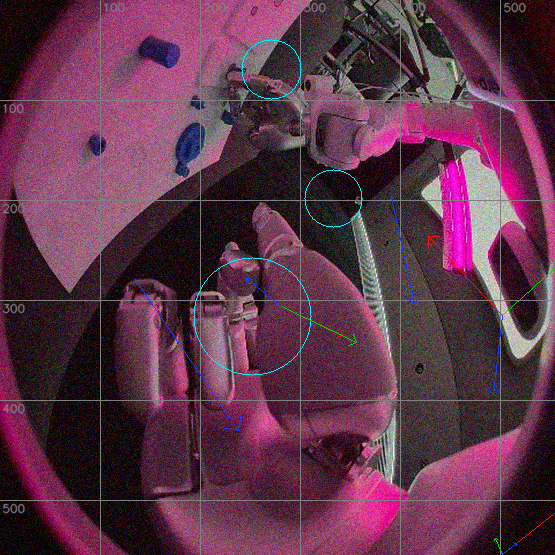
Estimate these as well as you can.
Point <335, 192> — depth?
2.45 metres
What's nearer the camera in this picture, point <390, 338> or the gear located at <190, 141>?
the gear located at <190, 141>
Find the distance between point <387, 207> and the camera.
2.00 metres
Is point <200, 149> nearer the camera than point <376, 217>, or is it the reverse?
point <200, 149>
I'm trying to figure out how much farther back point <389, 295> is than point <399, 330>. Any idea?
0.27 metres
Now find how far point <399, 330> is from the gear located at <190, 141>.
1.81 metres
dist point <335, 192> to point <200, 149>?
2.73 metres
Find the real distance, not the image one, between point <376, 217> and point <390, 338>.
1.63 metres
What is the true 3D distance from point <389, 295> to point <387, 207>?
1.29 metres
